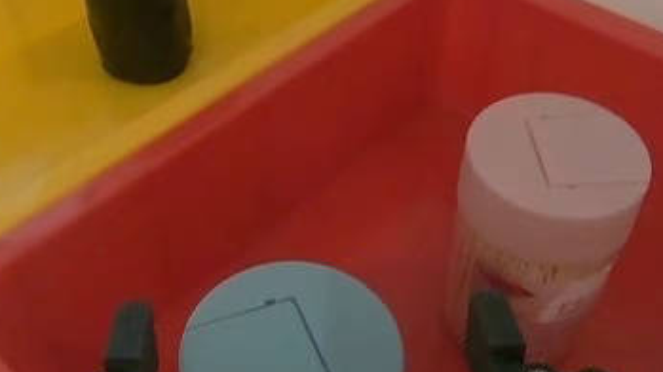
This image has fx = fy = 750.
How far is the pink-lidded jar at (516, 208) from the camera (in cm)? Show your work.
Real span ≈ 4.8 cm
Edges: (460, 182), (618, 256)
Apparent span = √((618 - 460)² + (256 - 182)²) = 174 px
Distance from the camera = focal length · real span / apparent span = 750 · 4.8 / 174 = 20.7 cm
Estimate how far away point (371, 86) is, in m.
0.303
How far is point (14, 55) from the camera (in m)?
0.387
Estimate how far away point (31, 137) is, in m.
0.348
